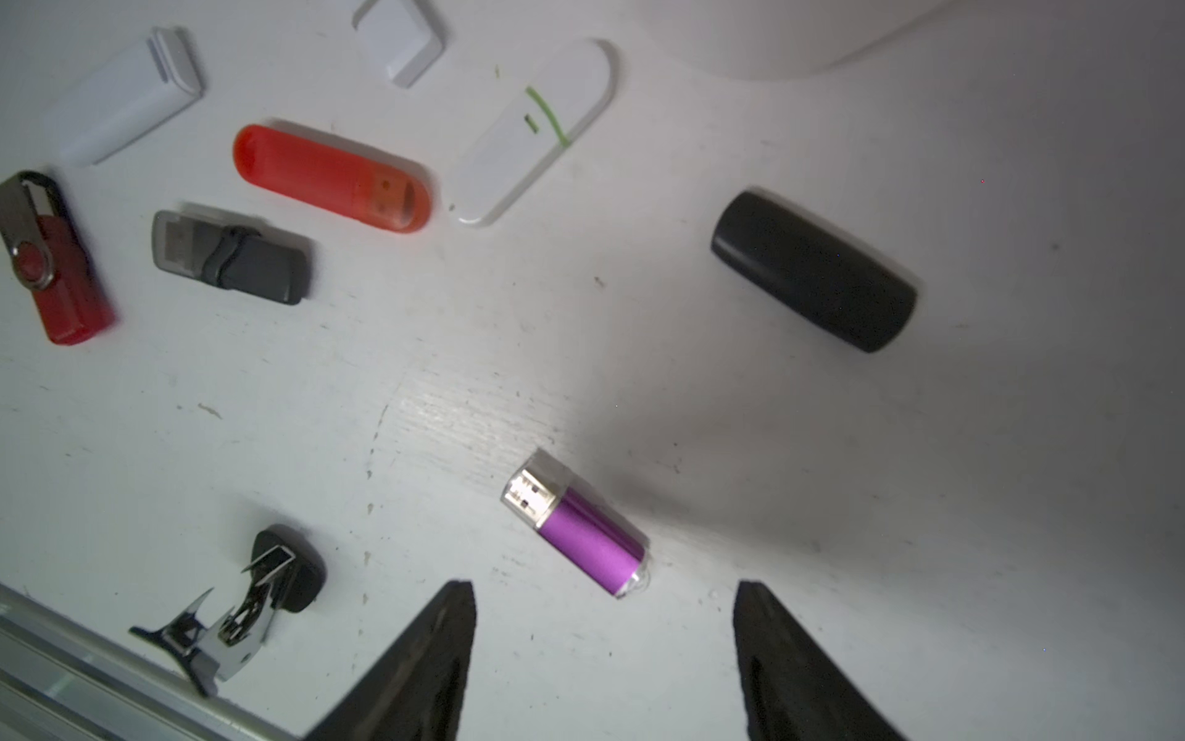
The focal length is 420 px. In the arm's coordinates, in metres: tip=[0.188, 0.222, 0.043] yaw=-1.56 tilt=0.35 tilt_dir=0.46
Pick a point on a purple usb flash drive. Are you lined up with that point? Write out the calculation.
Purple usb flash drive: pixel (540, 495)
Spot straight below the gripper: (611, 527)
Error right in the image ≈ -0.023 m
Error up in the image ≈ 0.007 m
Image right, in the arm's axes = (cos(yaw), sin(yaw)) = (cos(-1.56), sin(-1.56)) = (0.011, -1.000)
Image up, in the arm's axes = (-sin(yaw), cos(yaw)) = (1.000, 0.011)
Move = error right × image right + error up × image up = -0.023 × (0.011, -1.000) + 0.007 × (1.000, 0.011) = (0.007, 0.023) m
New position = tip + move = (0.188, 0.222) + (0.007, 0.023) = (0.195, 0.245) m
Length of the move = √(0.007² + 0.023²) = 0.024 m
Lined up (within 0.02 m)? 0.024 ≥ 0.02, so no
